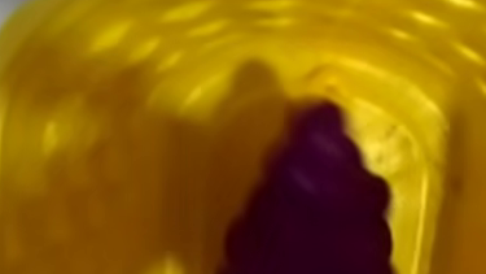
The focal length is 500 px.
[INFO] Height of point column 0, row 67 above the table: 112 millimetres
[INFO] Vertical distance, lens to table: 212 millimetres
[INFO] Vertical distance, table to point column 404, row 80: 0 millimetres
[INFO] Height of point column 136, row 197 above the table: 25 millimetres
